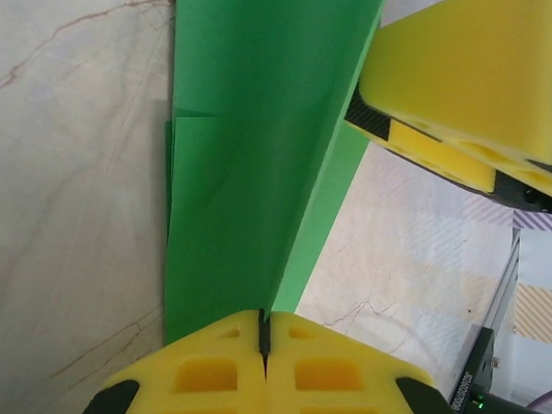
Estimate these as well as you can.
Say the depth of the green paper sheet located at [278, 12]. Answer in cm. Leave out the unit.
=> 9.1
Measure the sideways offset of the green paper sheet located at [278, 12] from the jaws. Answer in cm.
=> 0.3 right
